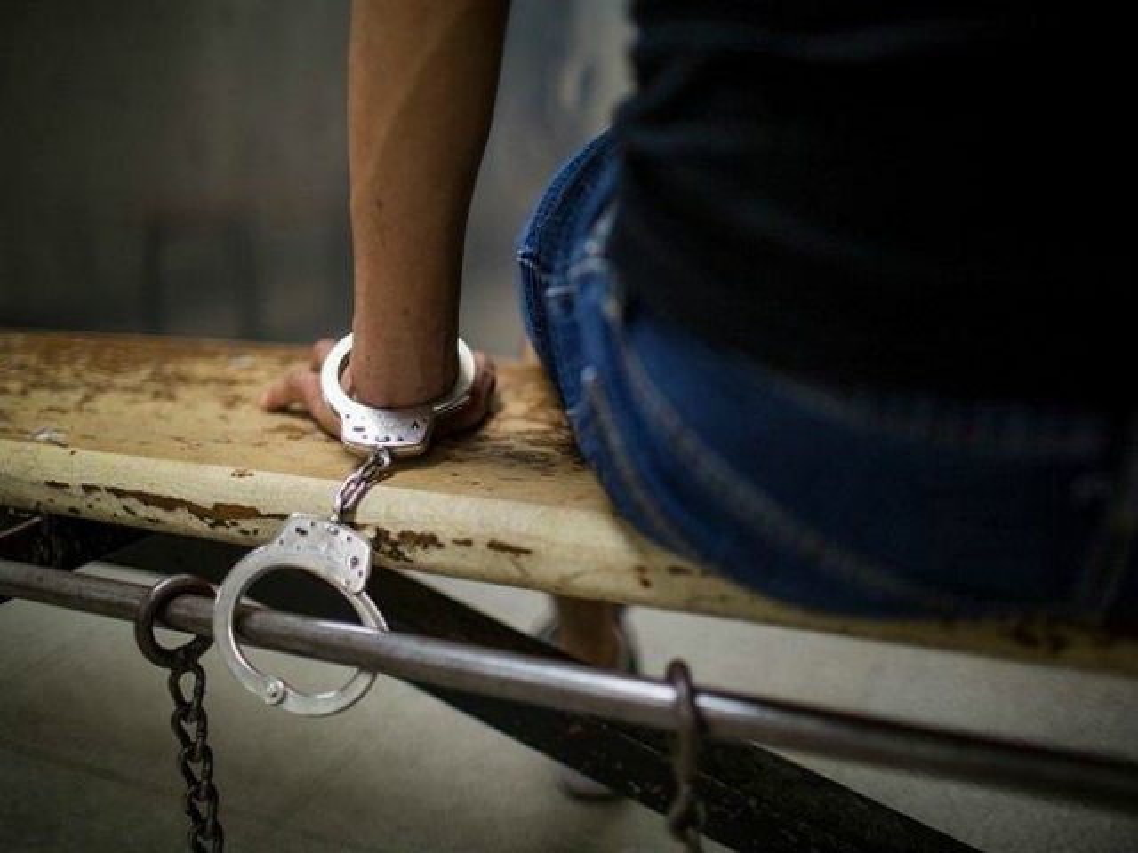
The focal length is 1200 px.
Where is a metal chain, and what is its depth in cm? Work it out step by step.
Pixel: (360, 486)
Opposite edges: (333, 519), (386, 448)
Apparent span = √((386 − 333)² + (519 − 448)²) = 89 px
Physical span ≈ 4.5 cm
Depth = focal length × physical span / apparent span = 1200 × 4.5 / 89 = 60.7 cm
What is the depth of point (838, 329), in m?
0.450
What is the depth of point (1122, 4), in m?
0.409
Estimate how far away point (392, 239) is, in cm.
58.8
